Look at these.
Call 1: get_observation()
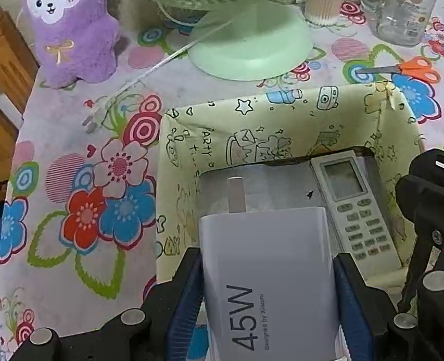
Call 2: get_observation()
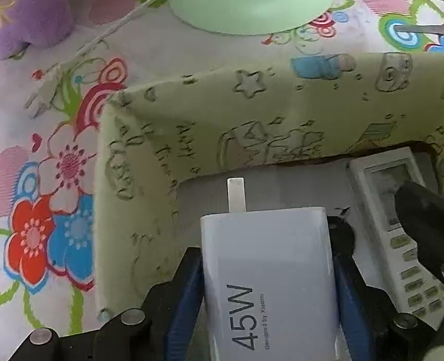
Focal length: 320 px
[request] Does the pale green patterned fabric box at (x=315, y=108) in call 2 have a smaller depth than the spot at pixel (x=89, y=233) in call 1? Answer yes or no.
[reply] yes
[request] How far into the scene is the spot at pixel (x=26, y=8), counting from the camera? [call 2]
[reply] 240 millimeters
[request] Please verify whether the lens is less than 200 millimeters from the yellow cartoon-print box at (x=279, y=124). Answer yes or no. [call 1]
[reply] no
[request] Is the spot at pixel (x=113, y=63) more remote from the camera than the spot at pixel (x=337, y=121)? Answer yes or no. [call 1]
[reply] yes
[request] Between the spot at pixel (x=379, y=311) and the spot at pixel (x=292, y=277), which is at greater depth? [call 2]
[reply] the spot at pixel (x=292, y=277)
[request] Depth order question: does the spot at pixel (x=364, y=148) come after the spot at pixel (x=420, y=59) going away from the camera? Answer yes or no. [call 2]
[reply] yes
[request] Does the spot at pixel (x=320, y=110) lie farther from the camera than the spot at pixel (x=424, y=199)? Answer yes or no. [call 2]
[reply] yes
